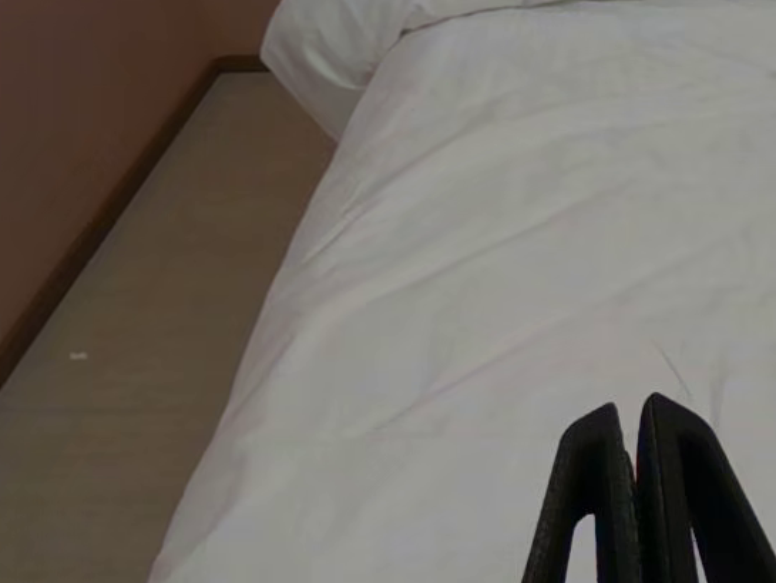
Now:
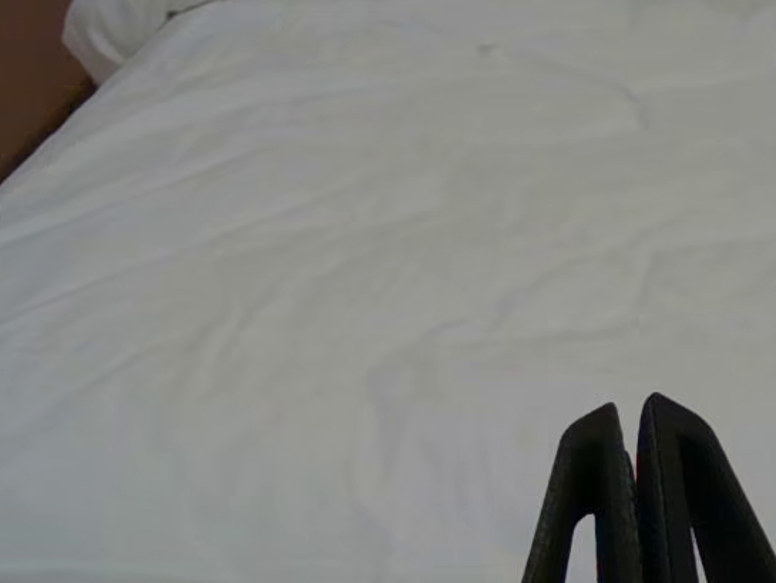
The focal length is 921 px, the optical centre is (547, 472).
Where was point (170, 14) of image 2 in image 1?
[403, 33]
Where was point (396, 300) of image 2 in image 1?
out of view
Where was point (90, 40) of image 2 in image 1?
[303, 60]
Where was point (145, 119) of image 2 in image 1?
[455, 151]
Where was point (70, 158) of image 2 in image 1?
[395, 198]
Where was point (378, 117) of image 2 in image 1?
[712, 152]
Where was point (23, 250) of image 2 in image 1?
[399, 308]
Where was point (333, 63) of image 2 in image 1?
[626, 89]
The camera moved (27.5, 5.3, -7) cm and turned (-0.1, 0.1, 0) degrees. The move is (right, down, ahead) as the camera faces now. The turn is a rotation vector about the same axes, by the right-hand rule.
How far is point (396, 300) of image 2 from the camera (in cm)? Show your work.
Same point in image 1: out of view, so can't triangulate
Estimated depth ≈ 58.5 cm
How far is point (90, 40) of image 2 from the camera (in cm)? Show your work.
Same point in image 1: (303, 60)
Lens distortion: small
Corrected for the turn = (303, 60) rotated by (0.1, -0.1, 0) degrees = (301, 58)
Disparity in x = 301 − 90 = 211 px
Pixels from centre = 301 − 547 = -246 px
Depth = (focal length × move right − pixels from centre × move ahead) ÷ disparity = (921 × 27.5 − (-246) × (-7)) ÷ 211 = (25327.5 − 1722) ÷ 211 = 23605.5 ÷ 211 = 111.9 cm
